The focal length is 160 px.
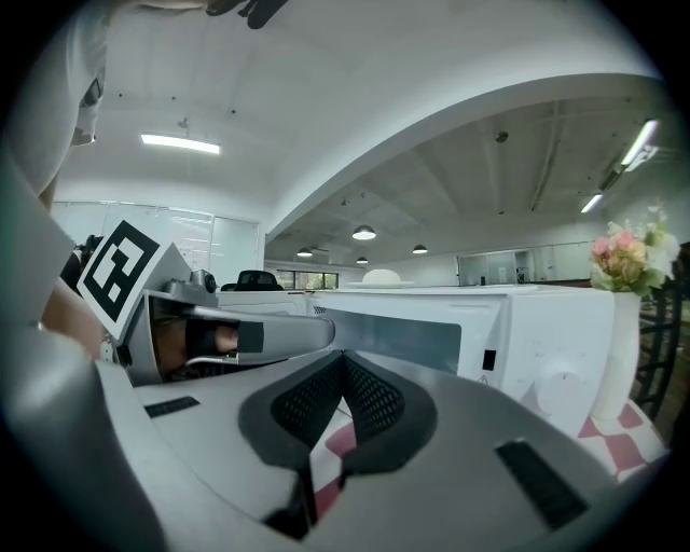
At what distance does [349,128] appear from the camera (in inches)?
56.16

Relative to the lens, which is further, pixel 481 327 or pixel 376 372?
pixel 481 327

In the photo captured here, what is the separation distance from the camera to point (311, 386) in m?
0.072

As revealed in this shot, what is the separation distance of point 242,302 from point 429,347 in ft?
1.534

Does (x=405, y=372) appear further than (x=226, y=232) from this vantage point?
No

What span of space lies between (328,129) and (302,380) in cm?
245.1

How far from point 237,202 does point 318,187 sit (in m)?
2.250

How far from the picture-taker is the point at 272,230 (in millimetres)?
3010

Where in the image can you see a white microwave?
(516, 334)

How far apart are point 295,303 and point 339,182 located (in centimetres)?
170.9

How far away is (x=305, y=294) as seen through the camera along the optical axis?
350mm

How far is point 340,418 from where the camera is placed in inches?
10.25

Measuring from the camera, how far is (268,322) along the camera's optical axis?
0.099 metres

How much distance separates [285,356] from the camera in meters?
0.098

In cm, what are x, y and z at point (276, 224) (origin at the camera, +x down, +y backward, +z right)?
(-90.0, -280.7, -130.7)

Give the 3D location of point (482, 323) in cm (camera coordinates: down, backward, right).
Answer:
(5.2, -13.5, 14.0)

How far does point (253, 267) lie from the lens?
3102 millimetres

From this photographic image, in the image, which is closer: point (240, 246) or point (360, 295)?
point (360, 295)
